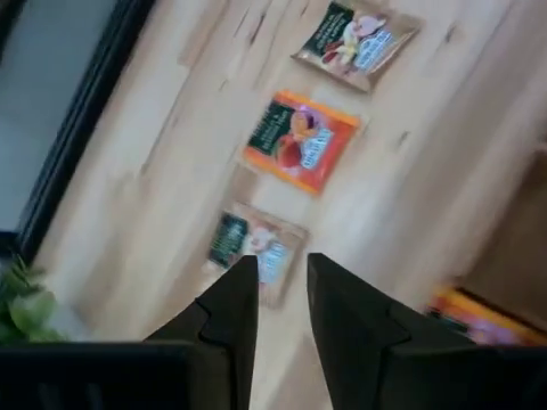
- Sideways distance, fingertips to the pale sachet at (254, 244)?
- 0.3 inches left
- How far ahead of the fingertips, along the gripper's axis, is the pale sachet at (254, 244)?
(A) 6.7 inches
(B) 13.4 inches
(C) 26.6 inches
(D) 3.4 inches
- (A) 6.7 inches
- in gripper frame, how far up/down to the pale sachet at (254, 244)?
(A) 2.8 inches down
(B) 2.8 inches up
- (A) 2.8 inches down
